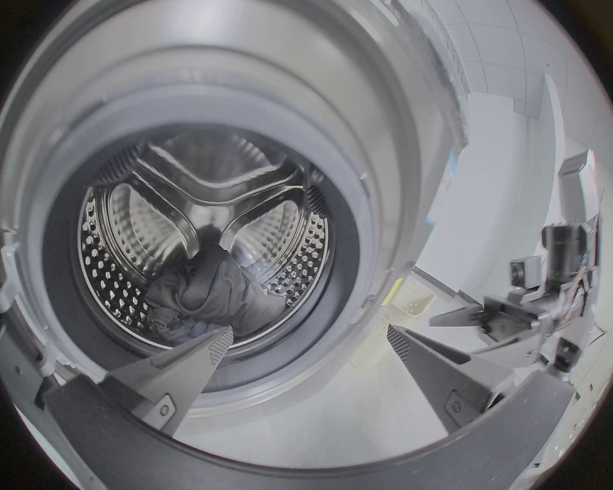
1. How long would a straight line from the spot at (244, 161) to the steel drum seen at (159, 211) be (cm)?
About 20.9 centimetres
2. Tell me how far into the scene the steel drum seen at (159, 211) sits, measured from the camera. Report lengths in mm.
About 269 millimetres
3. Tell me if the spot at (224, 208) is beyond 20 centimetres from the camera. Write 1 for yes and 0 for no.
1
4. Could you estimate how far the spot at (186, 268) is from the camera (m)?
About 0.245 metres
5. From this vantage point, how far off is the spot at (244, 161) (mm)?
About 321 millimetres
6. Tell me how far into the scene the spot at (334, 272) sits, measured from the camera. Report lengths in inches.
About 8.2 inches
